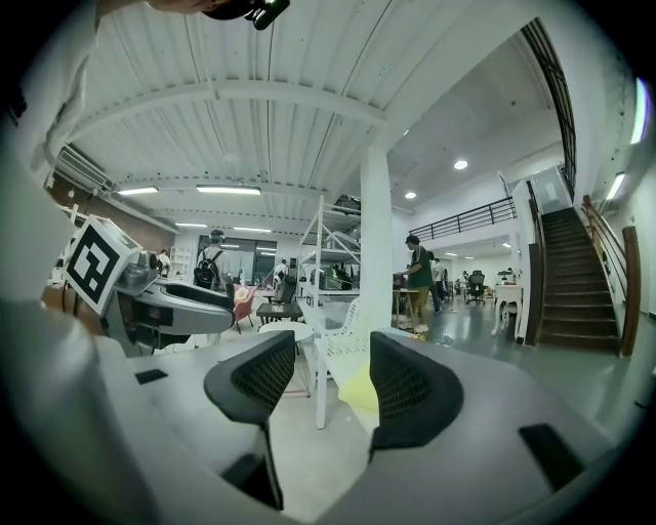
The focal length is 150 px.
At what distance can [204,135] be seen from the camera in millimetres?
1445

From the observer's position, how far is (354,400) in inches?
15.08

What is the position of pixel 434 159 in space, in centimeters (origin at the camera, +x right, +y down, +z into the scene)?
(410.5, -381.1, 485.4)

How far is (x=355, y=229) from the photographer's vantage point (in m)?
2.154

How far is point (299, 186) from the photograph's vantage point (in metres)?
2.978

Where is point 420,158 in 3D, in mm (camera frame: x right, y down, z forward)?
(3552, -3821, 4972)

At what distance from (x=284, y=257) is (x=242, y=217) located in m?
1.986

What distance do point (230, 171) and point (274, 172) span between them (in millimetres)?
851

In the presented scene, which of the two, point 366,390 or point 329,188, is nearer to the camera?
point 366,390

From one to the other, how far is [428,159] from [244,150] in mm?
6424

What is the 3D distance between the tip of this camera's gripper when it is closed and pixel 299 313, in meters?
2.183

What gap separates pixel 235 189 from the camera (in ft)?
7.648

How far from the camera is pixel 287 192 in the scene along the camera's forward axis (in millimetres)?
2932

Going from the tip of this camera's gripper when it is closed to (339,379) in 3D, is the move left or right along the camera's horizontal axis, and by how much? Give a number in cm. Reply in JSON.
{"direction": "right", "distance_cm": 4.7}

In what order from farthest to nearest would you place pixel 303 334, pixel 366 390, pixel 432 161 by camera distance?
pixel 432 161
pixel 303 334
pixel 366 390

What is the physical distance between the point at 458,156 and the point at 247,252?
8903mm

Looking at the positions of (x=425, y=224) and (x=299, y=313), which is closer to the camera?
(x=299, y=313)

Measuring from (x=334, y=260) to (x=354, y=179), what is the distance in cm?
133.5

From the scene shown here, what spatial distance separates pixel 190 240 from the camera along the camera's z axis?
5235mm

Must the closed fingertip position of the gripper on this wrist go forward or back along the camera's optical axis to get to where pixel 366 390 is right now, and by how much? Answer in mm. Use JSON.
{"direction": "forward", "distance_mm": 309}

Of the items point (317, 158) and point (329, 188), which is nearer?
point (317, 158)

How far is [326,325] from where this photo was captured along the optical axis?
1.658 meters

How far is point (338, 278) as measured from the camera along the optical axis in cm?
161.8

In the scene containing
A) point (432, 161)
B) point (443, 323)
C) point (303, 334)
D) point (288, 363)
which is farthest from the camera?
point (432, 161)

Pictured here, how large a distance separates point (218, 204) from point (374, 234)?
445.8cm

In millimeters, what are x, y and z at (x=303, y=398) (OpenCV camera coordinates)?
(-246, 1354, 1162)

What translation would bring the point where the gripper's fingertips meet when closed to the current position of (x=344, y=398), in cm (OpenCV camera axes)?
(5.5, 40.0, 28.5)
